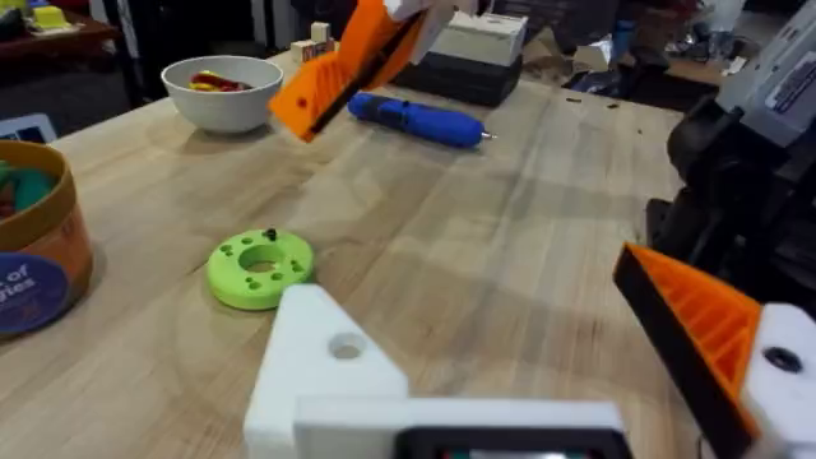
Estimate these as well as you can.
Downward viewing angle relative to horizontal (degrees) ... 36
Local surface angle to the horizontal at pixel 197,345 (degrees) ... 0
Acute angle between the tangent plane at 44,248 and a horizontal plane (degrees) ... 87
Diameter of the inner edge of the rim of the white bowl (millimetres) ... 141
